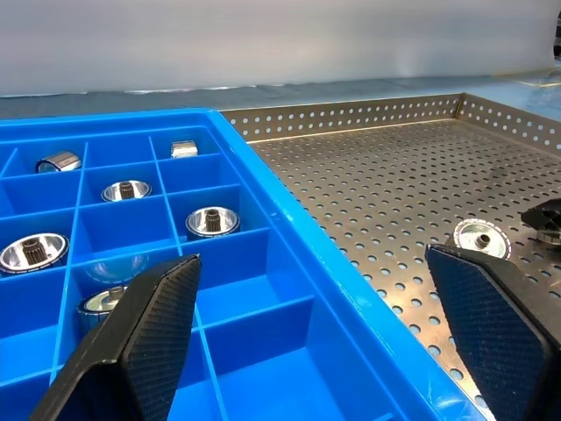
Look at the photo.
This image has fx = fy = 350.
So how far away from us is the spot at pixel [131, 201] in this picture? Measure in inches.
8.3 in
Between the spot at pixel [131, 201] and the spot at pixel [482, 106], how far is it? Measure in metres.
0.565 m
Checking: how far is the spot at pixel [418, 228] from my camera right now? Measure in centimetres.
30.0 cm
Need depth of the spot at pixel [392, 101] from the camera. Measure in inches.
20.6 in
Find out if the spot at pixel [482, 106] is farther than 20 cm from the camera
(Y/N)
Y
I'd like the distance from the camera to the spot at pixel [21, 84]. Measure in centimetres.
51.0 cm
